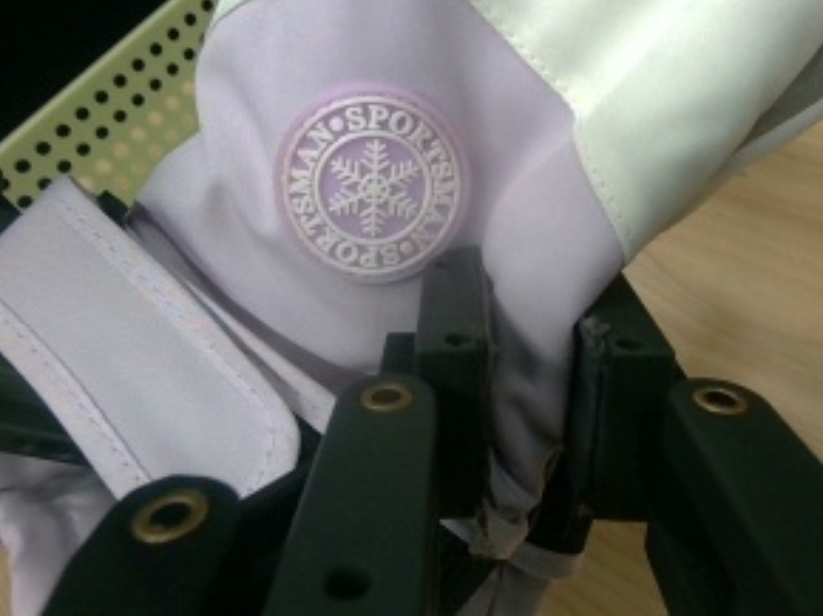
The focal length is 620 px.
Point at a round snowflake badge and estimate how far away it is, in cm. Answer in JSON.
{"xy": [370, 163], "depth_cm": 9.0}
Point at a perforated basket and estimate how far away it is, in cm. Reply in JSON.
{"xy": [120, 117], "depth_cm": 38.7}
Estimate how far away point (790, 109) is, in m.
0.096
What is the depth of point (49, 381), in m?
0.086
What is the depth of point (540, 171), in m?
0.088
